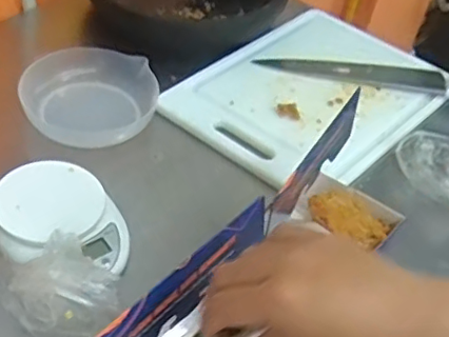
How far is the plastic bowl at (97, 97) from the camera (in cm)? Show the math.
Edges: (16, 93), (159, 93)
Actual size ~ 16.9 cm
Apparent size = 159 - 16 = 143 px
Focal length ~ 620 px
Distance = focal length * actual size / apparent size = 620 * 16.9 / 143 = 73.3 cm
